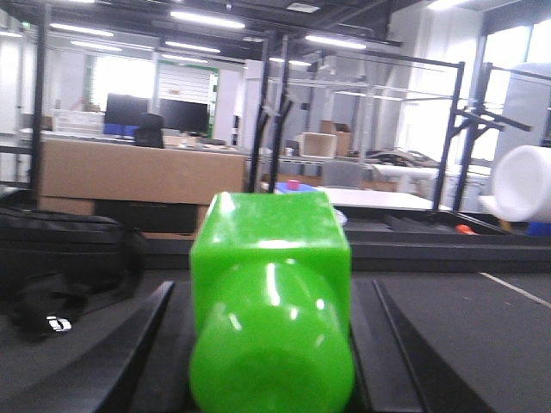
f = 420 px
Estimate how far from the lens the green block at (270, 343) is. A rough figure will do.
Looks like 8cm.

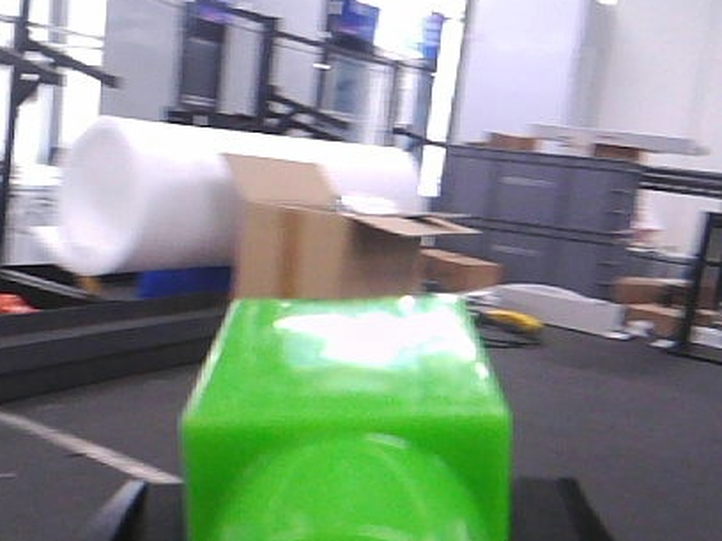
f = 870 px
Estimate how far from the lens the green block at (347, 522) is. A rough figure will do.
Looks like 9cm.

